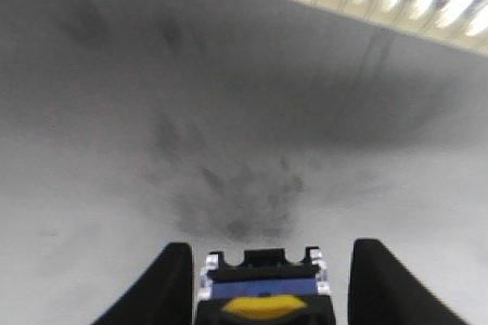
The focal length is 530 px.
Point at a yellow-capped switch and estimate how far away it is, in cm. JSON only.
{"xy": [262, 308], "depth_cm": 10.0}
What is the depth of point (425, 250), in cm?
20.2
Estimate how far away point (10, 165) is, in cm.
21.3
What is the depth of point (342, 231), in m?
0.205
